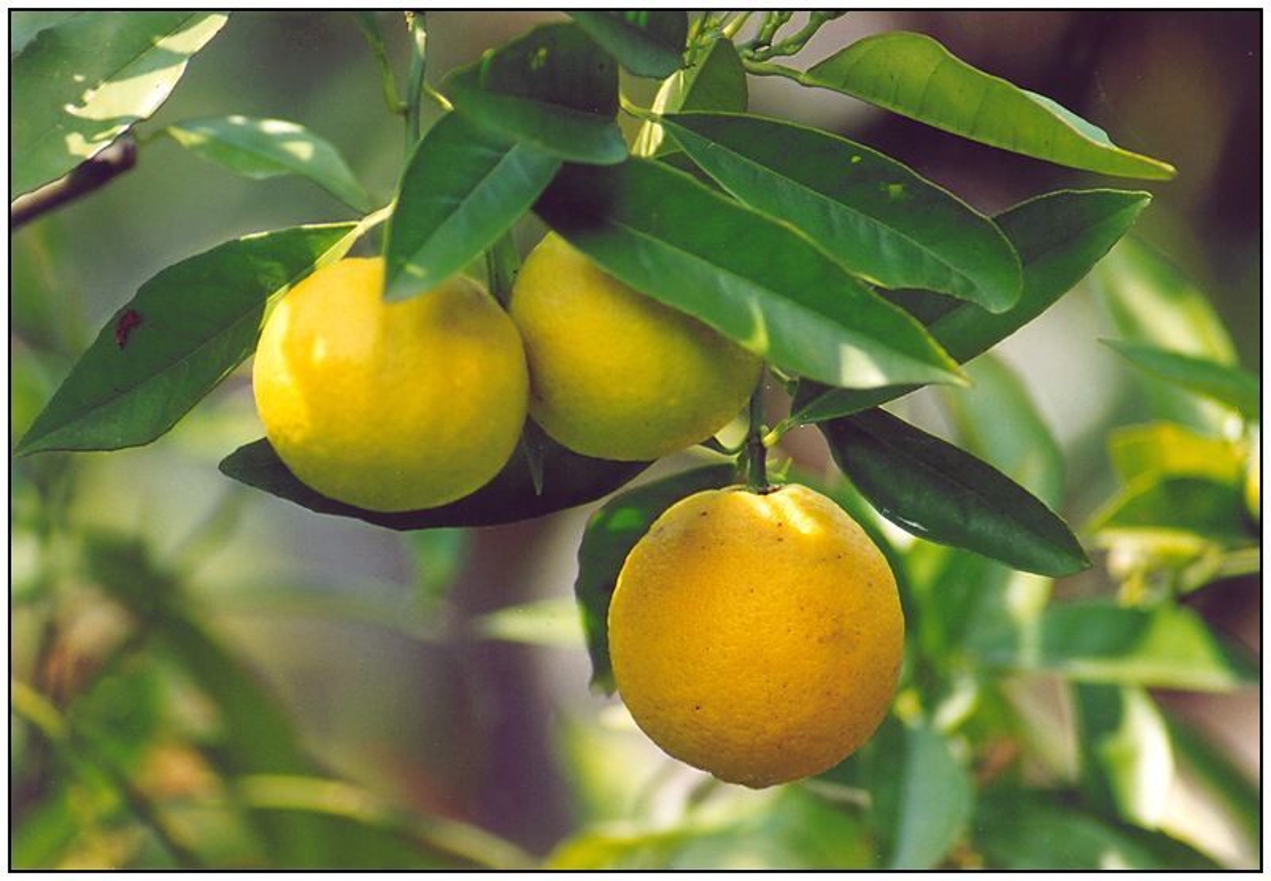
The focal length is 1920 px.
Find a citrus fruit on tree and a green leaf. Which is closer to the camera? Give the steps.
Citrus fruit on tree: at (755, 634), depth ~ 43.8 cm
Green leaf: at (466, 511), depth ~ 48.3 cm
Depths: 43.8 < 48.3
Answer: citrus fruit on tree
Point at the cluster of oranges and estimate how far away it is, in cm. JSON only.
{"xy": [606, 386], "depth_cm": 41.4}
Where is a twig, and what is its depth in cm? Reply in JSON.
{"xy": [75, 183], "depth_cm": 52.4}
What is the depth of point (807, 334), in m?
0.391
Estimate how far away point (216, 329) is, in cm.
43.9
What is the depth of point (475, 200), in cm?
39.1
